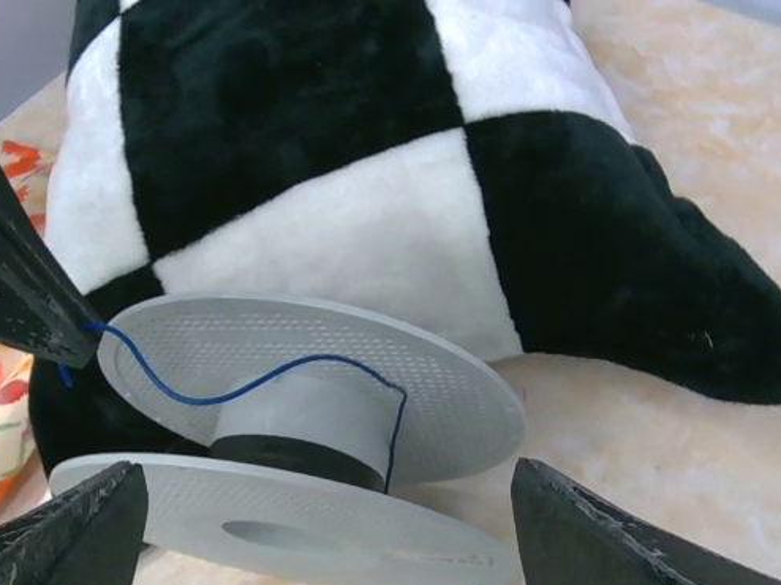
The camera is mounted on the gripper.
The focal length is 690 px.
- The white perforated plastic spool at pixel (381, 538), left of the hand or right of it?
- right
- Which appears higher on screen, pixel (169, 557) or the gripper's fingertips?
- the gripper's fingertips
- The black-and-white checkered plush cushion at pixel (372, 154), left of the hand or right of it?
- right
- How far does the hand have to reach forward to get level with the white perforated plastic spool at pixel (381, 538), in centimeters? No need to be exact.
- 4 centimeters
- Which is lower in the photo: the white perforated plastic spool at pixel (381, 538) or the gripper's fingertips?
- the white perforated plastic spool at pixel (381, 538)
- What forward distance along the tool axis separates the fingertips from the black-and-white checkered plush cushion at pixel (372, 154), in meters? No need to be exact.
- 0.19 meters
